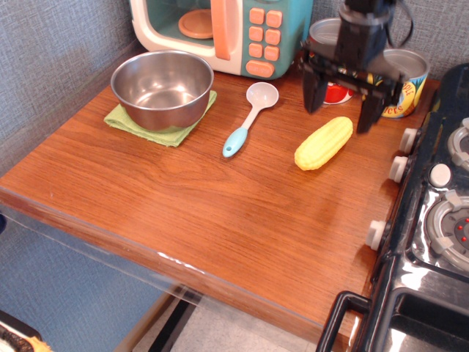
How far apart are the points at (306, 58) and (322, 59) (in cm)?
1.5
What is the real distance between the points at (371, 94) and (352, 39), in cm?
5.1
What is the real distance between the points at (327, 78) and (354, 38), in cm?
5.5
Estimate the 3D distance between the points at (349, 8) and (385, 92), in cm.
7.8
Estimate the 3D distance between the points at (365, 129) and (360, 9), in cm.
11.1
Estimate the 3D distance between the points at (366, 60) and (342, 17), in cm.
4.5
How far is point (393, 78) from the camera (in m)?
0.376
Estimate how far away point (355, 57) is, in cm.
38.0
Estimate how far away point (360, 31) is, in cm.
36.4
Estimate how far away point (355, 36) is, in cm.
36.9
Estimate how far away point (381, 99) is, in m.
0.385
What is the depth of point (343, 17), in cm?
35.8
